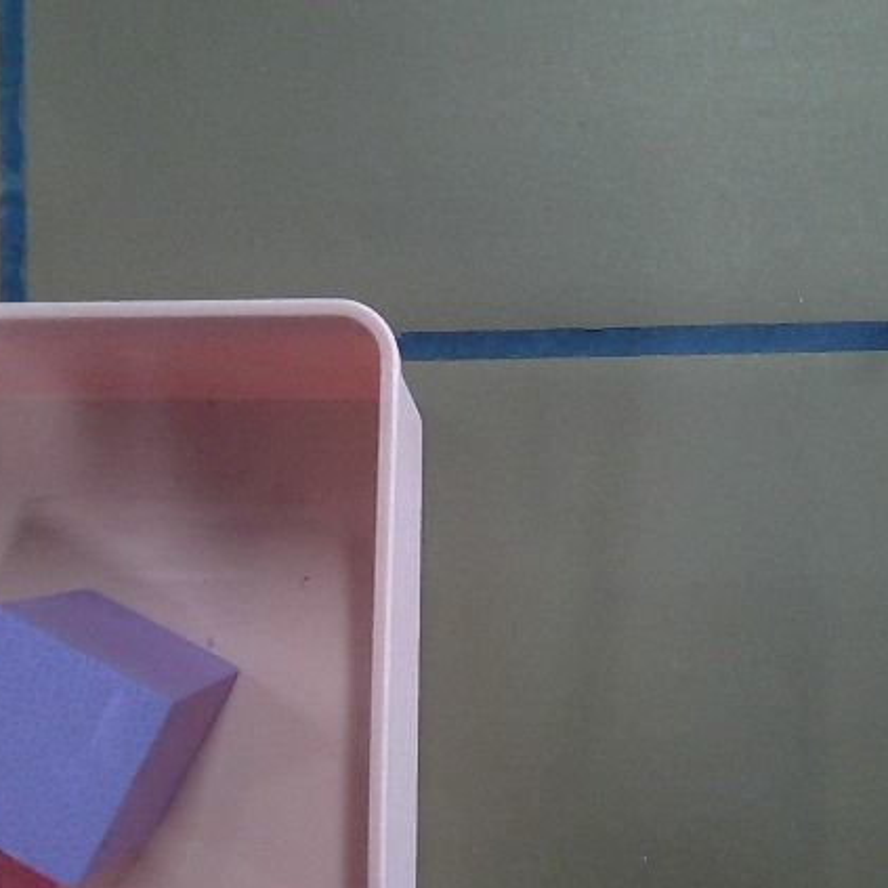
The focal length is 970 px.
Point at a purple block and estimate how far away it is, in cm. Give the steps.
Position in the image: (74, 714)
Opposite edges: (1, 850), (129, 611)
Size in the image = sqrt((129 - 1)^2 + (850 - 611)^2) = 271 px
True size ≈ 8.2 cm
Depth = focal length * true size / size in the image = 970 * 8.2 / 271 = 29.4 cm
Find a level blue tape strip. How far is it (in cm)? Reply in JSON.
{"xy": [802, 336], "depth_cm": 32.9}
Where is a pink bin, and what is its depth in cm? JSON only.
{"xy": [204, 462], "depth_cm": 33.9}
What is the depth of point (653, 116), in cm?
33.4
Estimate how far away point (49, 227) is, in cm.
34.6
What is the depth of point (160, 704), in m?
0.277
